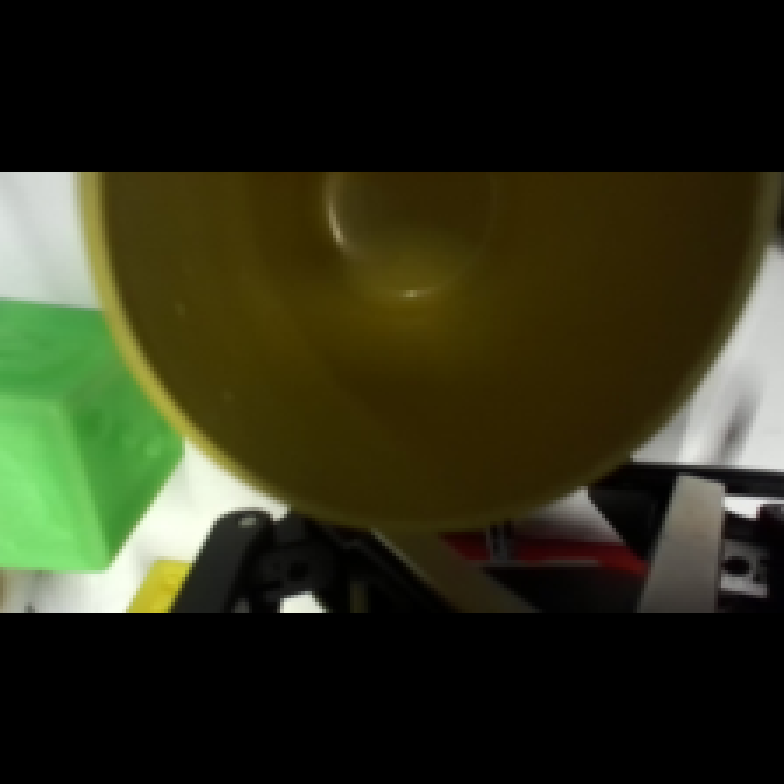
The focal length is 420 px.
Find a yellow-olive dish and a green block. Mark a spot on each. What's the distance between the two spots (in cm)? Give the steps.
Yellow-olive dish: at (421, 334), depth ≈ 11.6 cm
Green block: at (71, 439), depth ≈ 10.1 cm
Difference across the image ≈ 8.9 cm
Depth difference = 11.6 - 10.1 = 1.5 cm
Distance = √(difference across the image² + depth difference²) = √(8.9² + 1.5²) = 9.0 cm
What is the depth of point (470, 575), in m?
0.077
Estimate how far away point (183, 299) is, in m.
0.067
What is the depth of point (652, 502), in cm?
11.5
